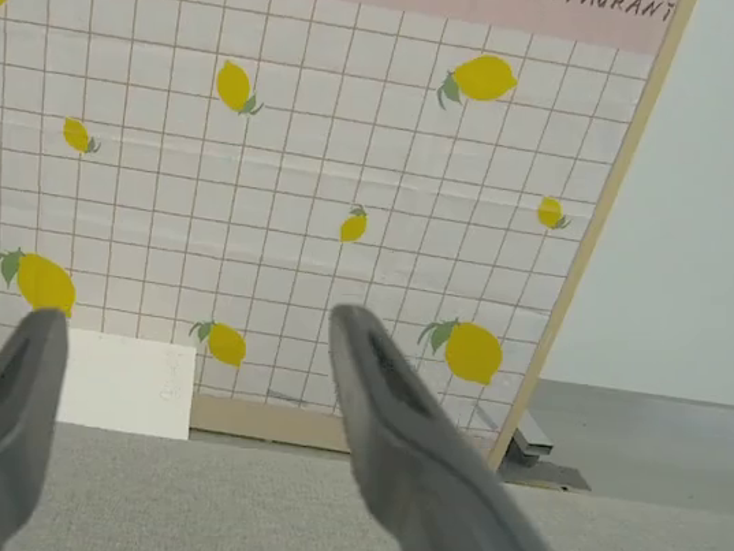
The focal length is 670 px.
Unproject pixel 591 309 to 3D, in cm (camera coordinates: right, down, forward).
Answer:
(35.2, 5.5, 122.0)

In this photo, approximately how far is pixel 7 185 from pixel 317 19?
424 mm

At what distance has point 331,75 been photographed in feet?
2.599

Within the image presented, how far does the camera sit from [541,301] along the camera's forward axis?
0.973 metres

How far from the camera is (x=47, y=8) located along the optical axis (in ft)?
2.248

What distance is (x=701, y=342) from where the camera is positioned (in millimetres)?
1291

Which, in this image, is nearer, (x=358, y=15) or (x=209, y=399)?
(x=358, y=15)

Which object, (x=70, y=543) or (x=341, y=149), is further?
(x=341, y=149)

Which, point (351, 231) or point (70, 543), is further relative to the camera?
point (351, 231)

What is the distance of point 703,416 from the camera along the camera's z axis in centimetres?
136.3

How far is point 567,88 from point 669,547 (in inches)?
21.95

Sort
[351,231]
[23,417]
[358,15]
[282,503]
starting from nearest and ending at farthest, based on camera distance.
[23,417] < [282,503] < [358,15] < [351,231]

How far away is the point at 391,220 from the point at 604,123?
0.871 feet

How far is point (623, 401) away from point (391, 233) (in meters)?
0.651

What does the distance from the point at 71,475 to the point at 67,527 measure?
0.041m

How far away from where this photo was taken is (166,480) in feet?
1.201

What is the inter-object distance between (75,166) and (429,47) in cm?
43.8

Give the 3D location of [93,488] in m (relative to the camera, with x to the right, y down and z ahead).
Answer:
(-0.146, 0.118, 0.341)

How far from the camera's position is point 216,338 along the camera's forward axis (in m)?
0.906

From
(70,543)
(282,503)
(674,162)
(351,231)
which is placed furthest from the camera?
(674,162)

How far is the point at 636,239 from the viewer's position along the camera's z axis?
3.875 ft

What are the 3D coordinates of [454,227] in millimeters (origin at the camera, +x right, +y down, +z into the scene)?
(105, -62, 904)

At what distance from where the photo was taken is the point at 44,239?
2.612ft
